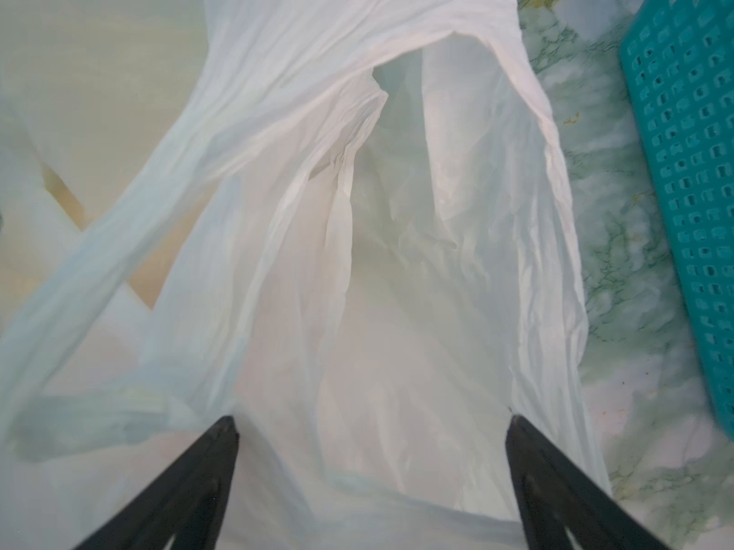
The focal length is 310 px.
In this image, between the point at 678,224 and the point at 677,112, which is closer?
the point at 677,112

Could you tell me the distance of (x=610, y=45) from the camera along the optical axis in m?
0.22

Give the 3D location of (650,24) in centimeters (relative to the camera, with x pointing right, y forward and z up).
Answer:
(17.9, 18.3, 14.8)

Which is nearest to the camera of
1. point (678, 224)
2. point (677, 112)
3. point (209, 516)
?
point (209, 516)

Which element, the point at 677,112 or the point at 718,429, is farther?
the point at 718,429

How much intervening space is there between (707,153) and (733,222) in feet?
0.13

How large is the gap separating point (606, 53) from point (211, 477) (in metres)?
0.33

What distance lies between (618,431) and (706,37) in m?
0.23

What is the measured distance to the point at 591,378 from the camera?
8.72 inches

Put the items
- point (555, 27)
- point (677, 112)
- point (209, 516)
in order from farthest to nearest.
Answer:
point (555, 27) > point (677, 112) > point (209, 516)

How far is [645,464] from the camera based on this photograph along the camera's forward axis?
0.724 feet

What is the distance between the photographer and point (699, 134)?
0.17 m

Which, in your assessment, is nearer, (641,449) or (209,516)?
(209,516)

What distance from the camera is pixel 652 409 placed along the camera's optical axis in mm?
221

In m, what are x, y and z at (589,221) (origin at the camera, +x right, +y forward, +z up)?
(0.163, 0.223, 0.037)

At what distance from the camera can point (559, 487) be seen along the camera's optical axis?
73 mm

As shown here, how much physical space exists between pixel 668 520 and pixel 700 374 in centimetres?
9.6

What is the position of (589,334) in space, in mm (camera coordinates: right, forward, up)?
(158, 222, -39)

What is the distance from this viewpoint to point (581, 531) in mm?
66

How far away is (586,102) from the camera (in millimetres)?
223

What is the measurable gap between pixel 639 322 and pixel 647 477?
99 mm

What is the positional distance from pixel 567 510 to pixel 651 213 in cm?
24.0

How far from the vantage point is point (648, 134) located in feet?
0.69
